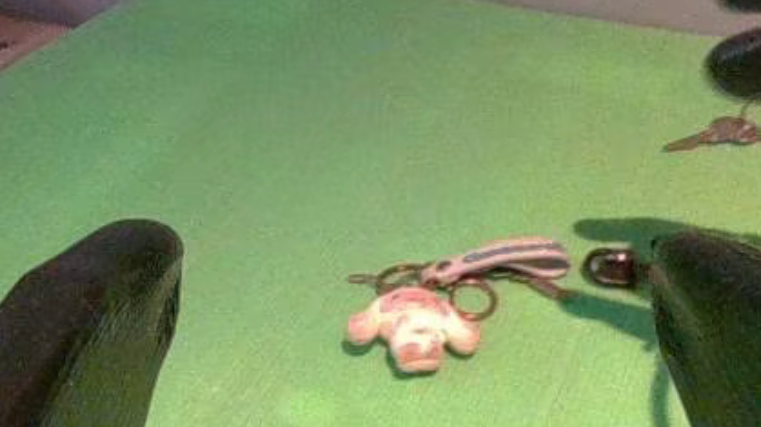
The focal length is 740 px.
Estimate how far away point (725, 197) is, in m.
0.394
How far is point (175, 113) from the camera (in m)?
0.484
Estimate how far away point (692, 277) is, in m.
0.092
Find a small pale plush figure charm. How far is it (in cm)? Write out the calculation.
Location: (418, 324)
Edge pixels: (396, 363), (435, 296)
Span in pixels = √((435 - 396)² + (363 - 296)²) = 78 px
Actual span ≈ 3.5 cm
Distance = focal length · actual span / span in pixels = 740 · 3.5 / 78 = 33.2 cm
